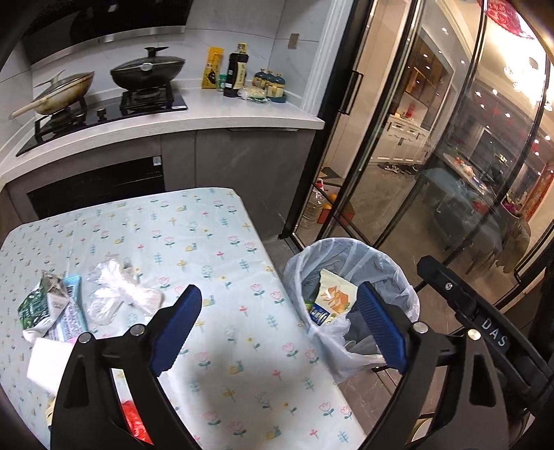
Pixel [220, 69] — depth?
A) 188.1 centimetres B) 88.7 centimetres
B)
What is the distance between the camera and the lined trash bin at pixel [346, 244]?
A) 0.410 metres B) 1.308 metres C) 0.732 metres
A)
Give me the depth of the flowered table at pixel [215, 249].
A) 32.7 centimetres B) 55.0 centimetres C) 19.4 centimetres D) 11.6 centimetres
A)
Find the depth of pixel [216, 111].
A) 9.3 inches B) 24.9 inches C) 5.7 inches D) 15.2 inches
B)
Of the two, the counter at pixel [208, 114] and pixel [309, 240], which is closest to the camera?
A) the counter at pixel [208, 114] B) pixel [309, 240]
A)
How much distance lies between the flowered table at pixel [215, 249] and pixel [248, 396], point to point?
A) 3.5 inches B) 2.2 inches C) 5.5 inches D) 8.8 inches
D)
